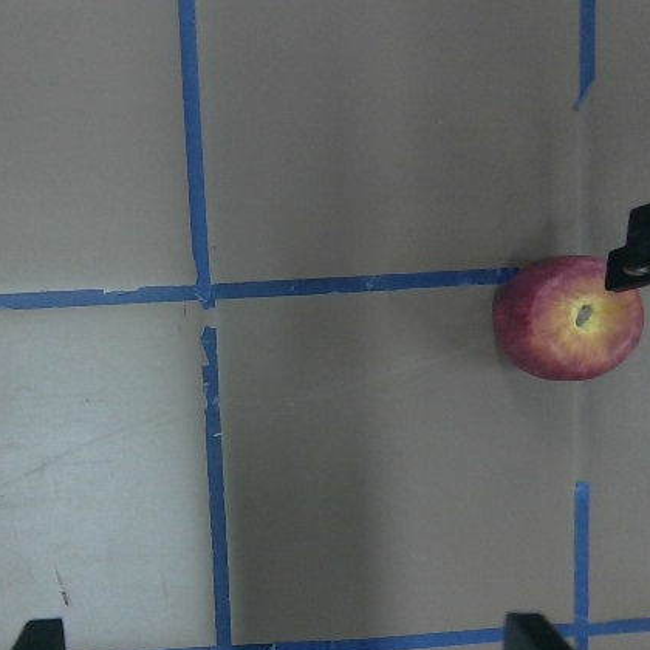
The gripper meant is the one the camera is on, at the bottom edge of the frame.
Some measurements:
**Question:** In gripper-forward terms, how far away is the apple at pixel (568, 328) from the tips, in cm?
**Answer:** 24.3 cm or so.

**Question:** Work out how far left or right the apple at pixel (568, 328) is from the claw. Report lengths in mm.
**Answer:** Just about 175 mm to the right.

